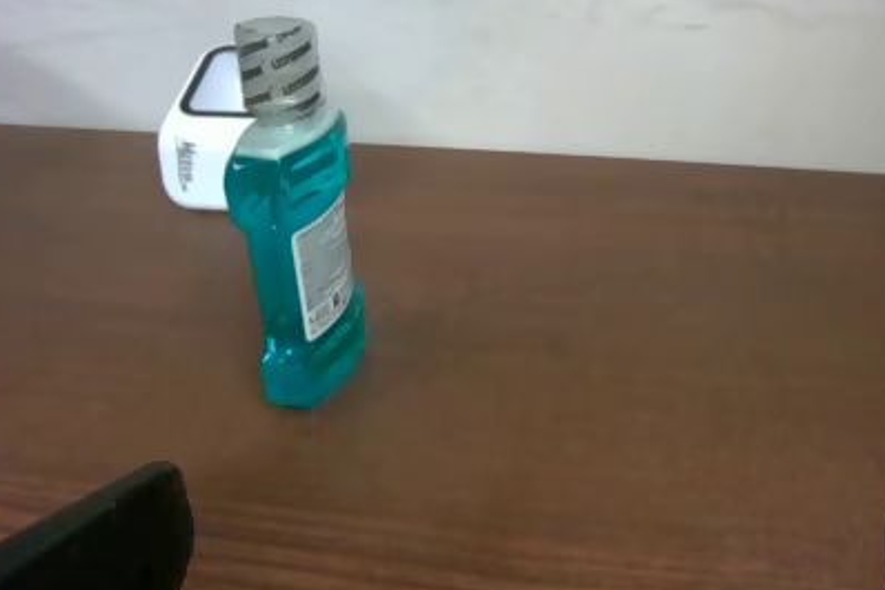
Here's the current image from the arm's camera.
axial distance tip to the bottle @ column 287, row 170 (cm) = 20.0
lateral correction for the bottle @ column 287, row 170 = left
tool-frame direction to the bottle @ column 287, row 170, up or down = down
